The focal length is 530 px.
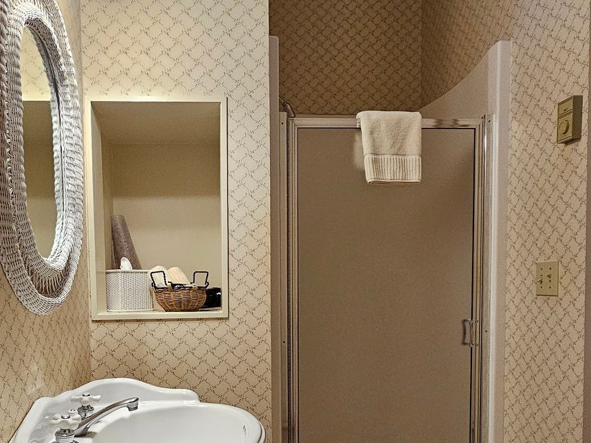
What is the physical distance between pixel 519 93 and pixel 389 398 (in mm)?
1097

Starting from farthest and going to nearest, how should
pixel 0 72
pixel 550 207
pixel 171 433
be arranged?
pixel 550 207, pixel 171 433, pixel 0 72

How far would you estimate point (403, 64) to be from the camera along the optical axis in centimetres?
275

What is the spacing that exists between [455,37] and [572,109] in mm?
923

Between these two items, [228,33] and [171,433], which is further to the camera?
[228,33]

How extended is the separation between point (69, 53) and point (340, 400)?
4.50 ft

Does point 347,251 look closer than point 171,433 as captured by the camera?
No

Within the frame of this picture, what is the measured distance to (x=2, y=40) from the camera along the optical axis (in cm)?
107

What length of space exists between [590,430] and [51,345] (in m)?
1.41

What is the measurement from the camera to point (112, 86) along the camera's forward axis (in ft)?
5.70

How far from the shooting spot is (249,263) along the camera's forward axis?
1708 millimetres

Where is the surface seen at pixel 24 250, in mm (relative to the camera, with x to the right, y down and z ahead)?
(-577, 67, 1087)

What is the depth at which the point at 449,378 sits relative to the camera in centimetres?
189

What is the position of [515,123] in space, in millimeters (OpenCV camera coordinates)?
(714, -298, 1904)

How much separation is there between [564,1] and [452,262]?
0.82m

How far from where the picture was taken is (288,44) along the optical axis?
104 inches

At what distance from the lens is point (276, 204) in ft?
6.02

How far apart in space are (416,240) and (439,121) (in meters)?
0.67

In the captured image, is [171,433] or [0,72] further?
[171,433]

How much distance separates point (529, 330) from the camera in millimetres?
1731

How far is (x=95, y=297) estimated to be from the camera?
1671 mm

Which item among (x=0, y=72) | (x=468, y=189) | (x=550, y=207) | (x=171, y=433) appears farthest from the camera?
(x=468, y=189)

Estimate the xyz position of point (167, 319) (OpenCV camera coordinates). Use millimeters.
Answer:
(-421, 325, 1666)
